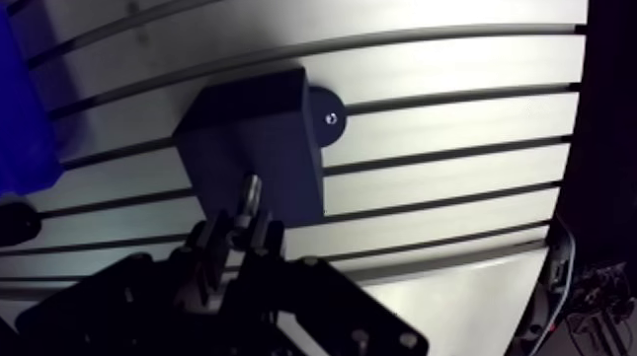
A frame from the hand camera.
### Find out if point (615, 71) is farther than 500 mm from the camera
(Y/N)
Y

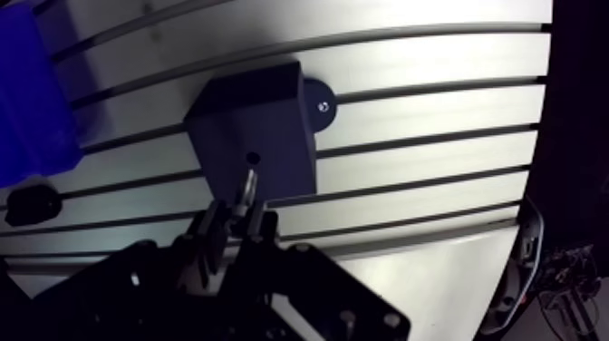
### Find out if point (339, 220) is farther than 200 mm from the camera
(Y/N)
Y

